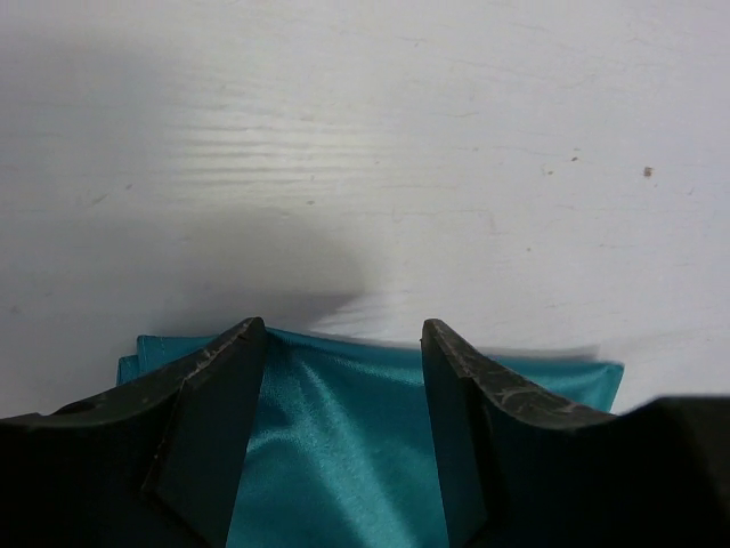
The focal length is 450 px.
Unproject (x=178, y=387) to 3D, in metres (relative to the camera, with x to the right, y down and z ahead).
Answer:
(-0.035, 0.021, 0.086)

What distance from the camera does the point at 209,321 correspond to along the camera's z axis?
0.476 ft

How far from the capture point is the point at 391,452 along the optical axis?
191 millimetres

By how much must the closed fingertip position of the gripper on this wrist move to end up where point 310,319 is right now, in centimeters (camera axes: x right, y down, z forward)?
(-1.1, -0.2, 1.2)

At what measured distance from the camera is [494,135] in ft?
0.58

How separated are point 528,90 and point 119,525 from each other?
19.0 centimetres

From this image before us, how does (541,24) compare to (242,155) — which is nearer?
(242,155)

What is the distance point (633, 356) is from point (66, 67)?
294mm

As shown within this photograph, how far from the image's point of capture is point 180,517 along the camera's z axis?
0.08 m

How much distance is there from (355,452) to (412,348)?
48 millimetres

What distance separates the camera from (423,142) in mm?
163

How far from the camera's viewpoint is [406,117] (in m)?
0.16

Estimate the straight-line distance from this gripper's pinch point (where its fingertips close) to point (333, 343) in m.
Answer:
0.02

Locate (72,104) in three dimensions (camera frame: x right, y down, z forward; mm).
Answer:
(-74, -45, 115)

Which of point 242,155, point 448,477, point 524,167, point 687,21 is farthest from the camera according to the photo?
point 687,21

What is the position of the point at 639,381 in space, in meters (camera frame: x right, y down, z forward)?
(0.172, 0.063, 0.269)

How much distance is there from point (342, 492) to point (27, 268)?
0.14 metres

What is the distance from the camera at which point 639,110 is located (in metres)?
0.21

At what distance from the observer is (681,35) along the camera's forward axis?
20.9 centimetres

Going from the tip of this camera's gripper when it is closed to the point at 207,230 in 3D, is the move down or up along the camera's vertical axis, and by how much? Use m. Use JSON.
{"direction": "up", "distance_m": 0.032}

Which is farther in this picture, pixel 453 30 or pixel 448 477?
pixel 453 30

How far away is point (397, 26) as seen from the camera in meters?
0.15

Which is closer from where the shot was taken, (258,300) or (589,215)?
(258,300)

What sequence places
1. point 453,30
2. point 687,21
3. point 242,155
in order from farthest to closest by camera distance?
point 687,21 > point 453,30 > point 242,155

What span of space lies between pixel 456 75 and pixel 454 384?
11.8 cm

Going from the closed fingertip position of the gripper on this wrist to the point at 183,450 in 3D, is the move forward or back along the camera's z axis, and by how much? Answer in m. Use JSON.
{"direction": "back", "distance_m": 0.066}

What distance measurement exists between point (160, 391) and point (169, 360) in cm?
5.8
